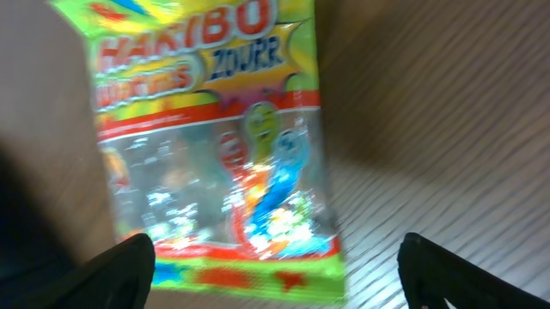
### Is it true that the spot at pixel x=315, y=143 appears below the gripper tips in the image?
no

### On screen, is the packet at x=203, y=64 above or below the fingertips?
above

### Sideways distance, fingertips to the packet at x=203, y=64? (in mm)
34 to the left

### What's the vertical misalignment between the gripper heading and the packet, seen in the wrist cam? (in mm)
54 up

